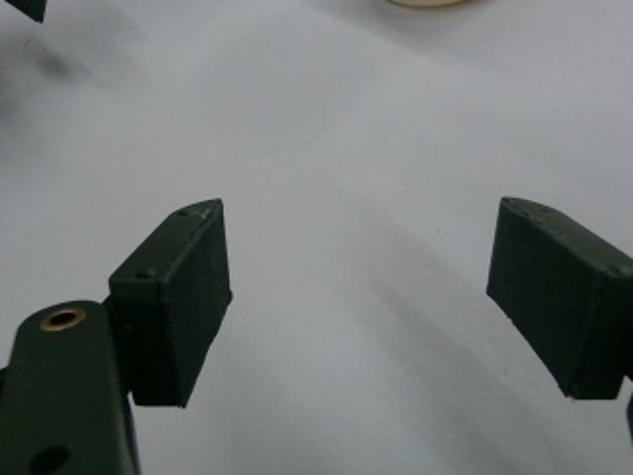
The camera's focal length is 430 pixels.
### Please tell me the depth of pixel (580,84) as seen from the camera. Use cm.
Around 18.8 cm.

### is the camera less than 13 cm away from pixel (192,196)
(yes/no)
no

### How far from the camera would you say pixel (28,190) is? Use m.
Estimated at 0.260 m.

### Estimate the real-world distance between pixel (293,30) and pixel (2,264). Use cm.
My estimate is 21.3 cm.

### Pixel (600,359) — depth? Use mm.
Maybe 75 mm.

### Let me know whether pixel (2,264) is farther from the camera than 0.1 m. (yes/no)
yes

